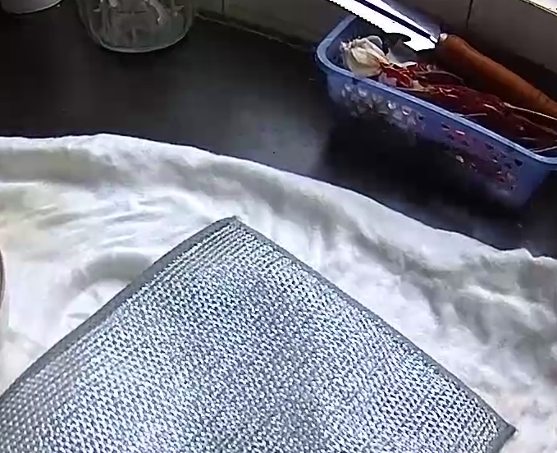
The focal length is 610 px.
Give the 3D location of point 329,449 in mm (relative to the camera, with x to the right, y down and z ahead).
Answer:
(23, 94, 250)

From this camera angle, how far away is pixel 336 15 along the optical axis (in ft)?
1.46

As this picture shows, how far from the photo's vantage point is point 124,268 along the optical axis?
31.2cm

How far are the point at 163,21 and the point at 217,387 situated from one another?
288mm

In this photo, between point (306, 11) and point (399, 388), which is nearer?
point (399, 388)

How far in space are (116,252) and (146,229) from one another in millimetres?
24

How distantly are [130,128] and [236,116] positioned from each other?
0.07 m

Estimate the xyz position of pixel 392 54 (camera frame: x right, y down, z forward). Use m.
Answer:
(0.077, -0.116, 0.394)

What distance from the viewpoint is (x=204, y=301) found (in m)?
0.30

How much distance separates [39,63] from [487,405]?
398 millimetres

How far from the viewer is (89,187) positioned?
13.80 inches

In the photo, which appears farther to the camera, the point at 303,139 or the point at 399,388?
the point at 303,139

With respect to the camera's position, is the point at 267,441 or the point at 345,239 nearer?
the point at 267,441

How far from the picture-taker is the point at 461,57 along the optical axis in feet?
1.25

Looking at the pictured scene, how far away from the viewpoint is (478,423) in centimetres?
26.4

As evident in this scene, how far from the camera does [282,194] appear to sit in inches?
13.60

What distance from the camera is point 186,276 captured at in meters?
0.31
